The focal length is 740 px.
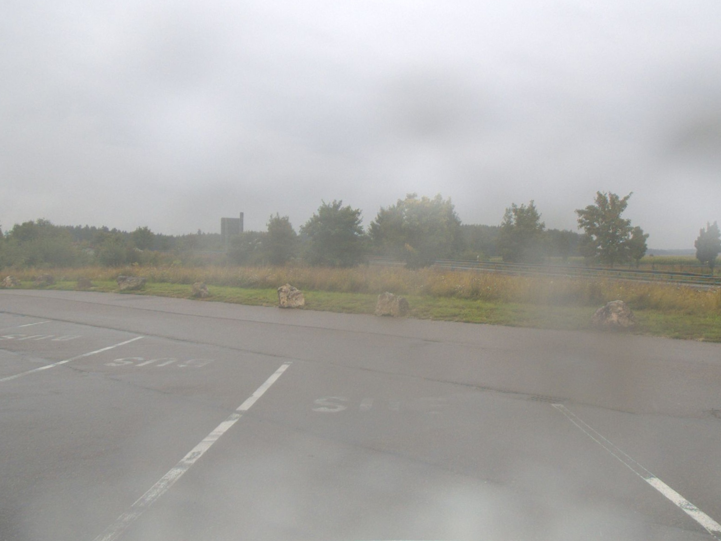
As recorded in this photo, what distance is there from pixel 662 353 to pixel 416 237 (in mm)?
43841

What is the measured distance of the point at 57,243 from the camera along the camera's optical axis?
7789cm

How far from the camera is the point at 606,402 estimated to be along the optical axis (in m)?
8.40

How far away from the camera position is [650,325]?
50.3ft

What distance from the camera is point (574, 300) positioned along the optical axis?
19.2m

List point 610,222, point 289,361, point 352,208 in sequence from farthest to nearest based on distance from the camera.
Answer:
point 352,208 > point 610,222 > point 289,361

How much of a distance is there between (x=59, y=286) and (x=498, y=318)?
28292mm

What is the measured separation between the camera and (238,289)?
29.1 meters

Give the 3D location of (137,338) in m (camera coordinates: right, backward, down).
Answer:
(-4.54, -15.29, 1.33)

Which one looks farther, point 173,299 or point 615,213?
point 615,213

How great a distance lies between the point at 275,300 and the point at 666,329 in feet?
43.8

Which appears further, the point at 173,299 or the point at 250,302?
the point at 173,299

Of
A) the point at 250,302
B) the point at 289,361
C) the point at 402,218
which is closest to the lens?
the point at 289,361

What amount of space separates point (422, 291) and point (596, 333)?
8.29 m

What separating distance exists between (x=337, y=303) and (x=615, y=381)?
44.4 feet

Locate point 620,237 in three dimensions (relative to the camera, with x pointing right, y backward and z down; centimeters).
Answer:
(2309, -6514, -275)

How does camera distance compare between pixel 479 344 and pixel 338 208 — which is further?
pixel 338 208

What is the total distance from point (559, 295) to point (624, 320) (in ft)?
13.6

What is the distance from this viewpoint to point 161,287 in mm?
31663

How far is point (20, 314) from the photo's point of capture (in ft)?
72.3

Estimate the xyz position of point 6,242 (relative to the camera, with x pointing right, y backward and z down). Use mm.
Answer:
(-34547, -73751, -2592)

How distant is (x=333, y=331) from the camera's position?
1660 cm

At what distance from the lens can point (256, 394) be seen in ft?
29.7
